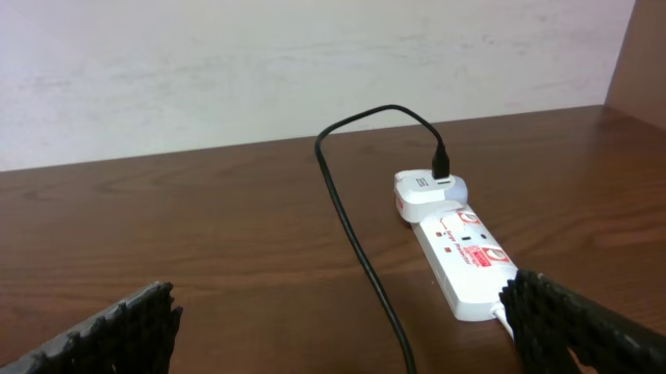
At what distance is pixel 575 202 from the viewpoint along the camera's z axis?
15.54 inches

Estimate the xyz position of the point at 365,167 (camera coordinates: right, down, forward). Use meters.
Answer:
(0.053, -0.026, 0.504)

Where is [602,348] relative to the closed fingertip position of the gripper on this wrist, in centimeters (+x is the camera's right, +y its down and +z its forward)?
(4.8, -0.6, -3.6)

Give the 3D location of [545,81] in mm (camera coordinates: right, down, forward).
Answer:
(389, -187, 603)

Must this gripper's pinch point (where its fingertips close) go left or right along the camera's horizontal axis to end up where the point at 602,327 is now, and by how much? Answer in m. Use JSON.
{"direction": "right", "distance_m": 0.050}

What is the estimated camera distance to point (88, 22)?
0.502 meters

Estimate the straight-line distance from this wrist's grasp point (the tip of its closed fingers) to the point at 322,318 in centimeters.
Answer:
20.8

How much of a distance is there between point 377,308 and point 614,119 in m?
0.575

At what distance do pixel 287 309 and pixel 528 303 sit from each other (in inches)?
9.79

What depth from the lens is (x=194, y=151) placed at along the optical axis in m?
0.614

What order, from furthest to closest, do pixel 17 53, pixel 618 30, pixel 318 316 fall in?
pixel 618 30 → pixel 17 53 → pixel 318 316

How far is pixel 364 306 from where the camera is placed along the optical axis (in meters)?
0.294

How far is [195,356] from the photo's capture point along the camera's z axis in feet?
0.874

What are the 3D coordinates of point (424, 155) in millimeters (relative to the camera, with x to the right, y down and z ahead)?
(145, -47, 521)

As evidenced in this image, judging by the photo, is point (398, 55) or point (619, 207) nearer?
point (619, 207)

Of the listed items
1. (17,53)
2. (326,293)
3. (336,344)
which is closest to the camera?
(336,344)

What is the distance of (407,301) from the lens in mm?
294

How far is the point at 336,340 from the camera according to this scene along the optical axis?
0.269m

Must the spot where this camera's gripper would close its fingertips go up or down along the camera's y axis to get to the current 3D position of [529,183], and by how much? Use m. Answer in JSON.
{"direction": "up", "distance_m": 0.038}

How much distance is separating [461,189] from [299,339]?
21.1cm

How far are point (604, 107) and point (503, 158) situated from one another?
1.019ft

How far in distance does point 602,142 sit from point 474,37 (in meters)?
0.256

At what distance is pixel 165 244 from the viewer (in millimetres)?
391

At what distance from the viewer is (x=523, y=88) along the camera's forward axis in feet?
1.991

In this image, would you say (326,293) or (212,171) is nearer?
(326,293)

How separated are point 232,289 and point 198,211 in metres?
0.160

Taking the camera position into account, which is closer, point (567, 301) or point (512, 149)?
point (567, 301)
